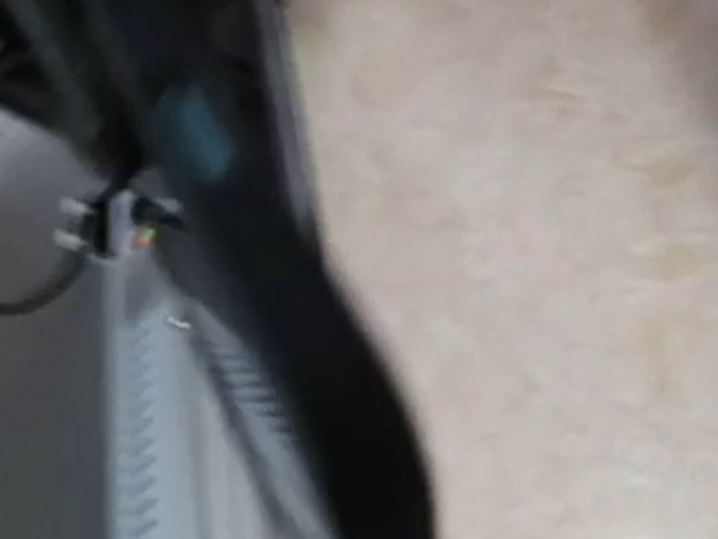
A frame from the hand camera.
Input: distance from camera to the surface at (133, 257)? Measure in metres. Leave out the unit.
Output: 0.586
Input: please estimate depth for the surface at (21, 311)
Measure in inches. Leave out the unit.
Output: 25.5
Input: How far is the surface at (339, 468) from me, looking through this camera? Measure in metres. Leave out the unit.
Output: 0.099
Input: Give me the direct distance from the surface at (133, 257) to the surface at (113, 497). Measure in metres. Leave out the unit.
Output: 0.142
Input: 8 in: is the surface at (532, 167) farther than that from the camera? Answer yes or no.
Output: Yes
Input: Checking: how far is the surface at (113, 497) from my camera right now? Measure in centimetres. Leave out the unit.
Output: 49.3
